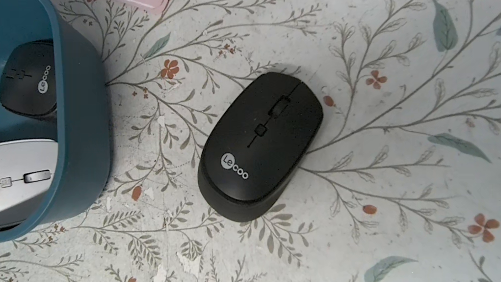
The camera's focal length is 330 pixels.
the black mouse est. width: 5.8 cm
